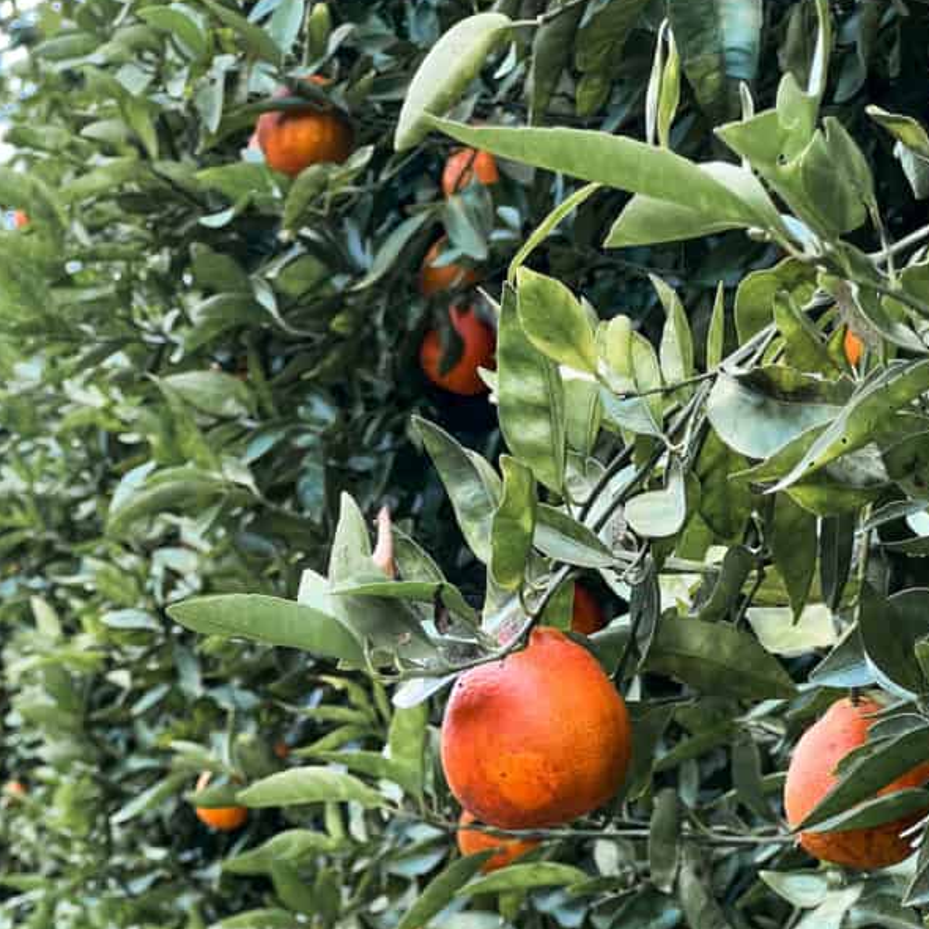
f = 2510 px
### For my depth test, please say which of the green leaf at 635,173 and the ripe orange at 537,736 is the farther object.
the ripe orange

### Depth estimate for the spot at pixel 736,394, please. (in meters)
0.879 meters

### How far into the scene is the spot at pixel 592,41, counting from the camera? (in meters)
1.300 meters

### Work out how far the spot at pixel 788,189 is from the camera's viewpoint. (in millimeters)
778 millimeters

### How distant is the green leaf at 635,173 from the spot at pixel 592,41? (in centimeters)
59.2 centimeters

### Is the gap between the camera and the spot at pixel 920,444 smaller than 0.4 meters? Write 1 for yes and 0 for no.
0

